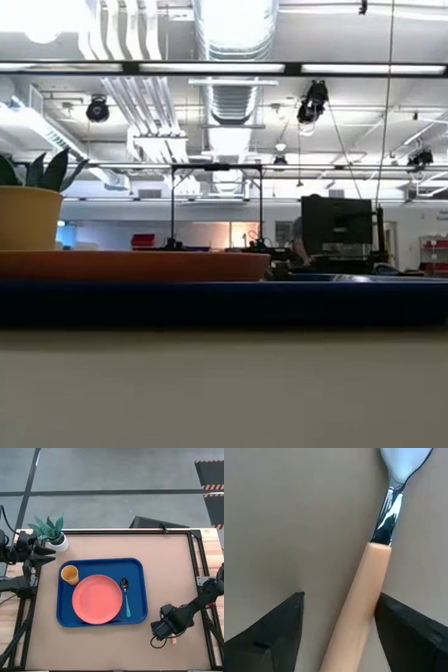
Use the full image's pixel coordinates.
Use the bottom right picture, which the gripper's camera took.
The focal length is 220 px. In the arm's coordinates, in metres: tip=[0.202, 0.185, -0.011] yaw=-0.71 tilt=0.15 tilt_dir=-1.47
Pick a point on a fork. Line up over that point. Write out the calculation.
Fork: pixel (363, 599)
Going straight down, the gripper lands at: (344, 604)
Gap right in the image ≈ 0.008 m
Gap up in the image ≈ 0.006 m
Image right, in the arm's axes = (cos(yaw), sin(yaw)) = (cos(-0.71), sin(-0.71)) = (0.758, -0.652)
Image up, in the arm's axes = (-sin(yaw), cos(yaw)) = (0.652, 0.758)
Move = gap right · image right + gap up · image up = 0.008 · (0.758, -0.652) + 0.006 · (0.652, 0.758) = (0.010, -0.001) m
New position = tip + move = (0.202, 0.185) + (0.010, -0.001) = (0.212, 0.184) m
Length of the move = √(0.010² + (-0.001)²) = 0.010 m
Lined up to begin with (within 0.02 m)? 0.010 < 0.02, so yes
